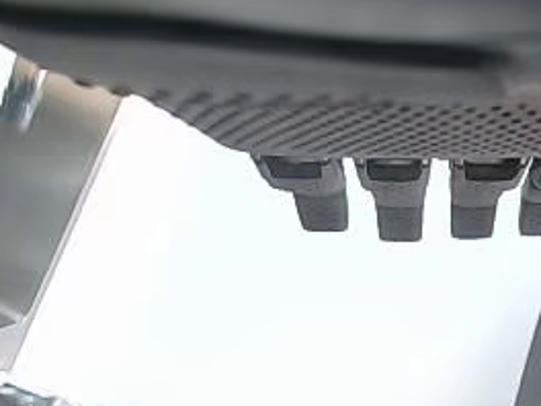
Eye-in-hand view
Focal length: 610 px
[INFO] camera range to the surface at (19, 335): 26 inches
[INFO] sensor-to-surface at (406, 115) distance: 3 inches
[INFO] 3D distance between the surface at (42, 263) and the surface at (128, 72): 24 inches
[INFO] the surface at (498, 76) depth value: 2 inches
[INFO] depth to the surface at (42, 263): 25 inches
